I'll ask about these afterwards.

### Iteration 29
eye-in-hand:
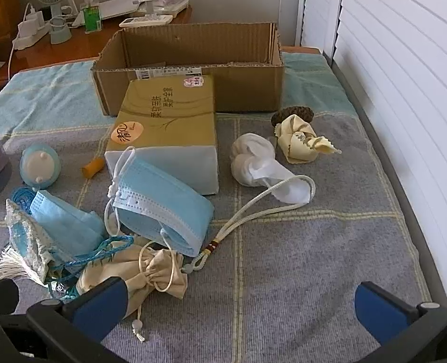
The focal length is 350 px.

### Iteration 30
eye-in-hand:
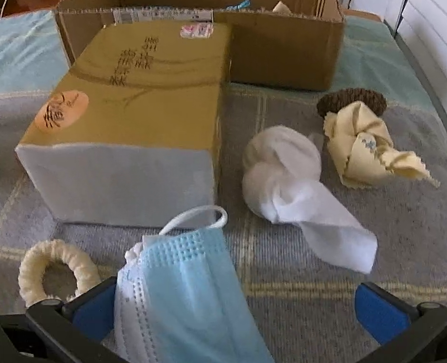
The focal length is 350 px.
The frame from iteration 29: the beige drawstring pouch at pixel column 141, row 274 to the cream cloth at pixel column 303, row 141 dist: 18.4cm

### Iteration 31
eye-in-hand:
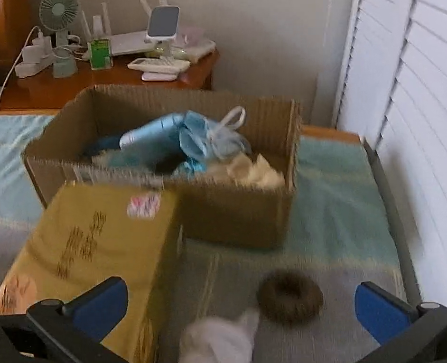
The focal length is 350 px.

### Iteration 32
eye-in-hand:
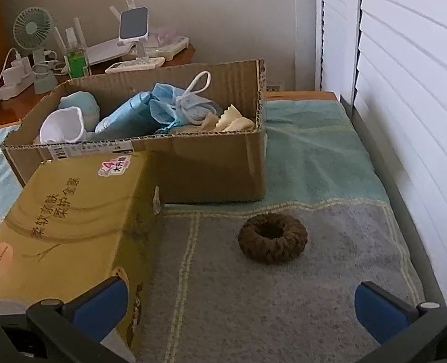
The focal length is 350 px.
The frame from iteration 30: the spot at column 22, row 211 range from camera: 19.4cm
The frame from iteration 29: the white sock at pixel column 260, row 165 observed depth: 30.1cm
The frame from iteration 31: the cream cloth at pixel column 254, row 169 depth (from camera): 26.5cm
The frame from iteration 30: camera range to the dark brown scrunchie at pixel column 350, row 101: 19.8cm
